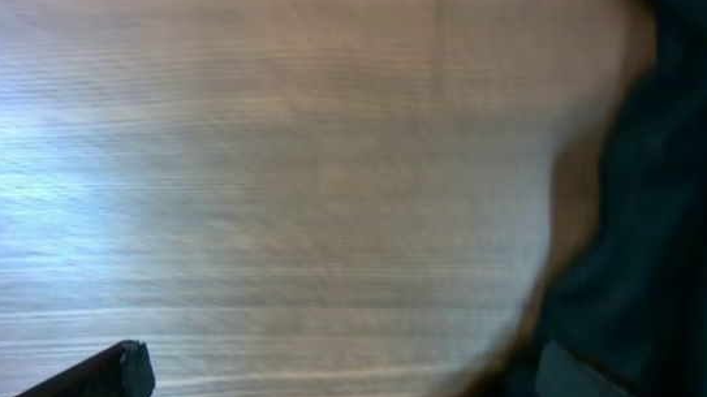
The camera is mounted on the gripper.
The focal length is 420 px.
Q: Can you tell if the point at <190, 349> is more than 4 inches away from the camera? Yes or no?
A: Yes.
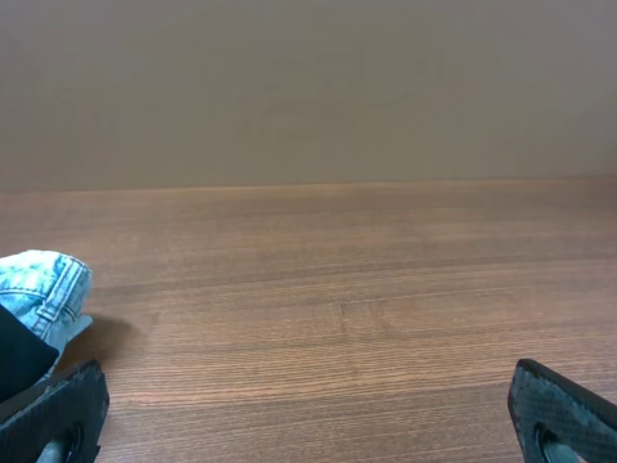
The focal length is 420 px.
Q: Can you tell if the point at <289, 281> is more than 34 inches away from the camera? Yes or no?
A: No.
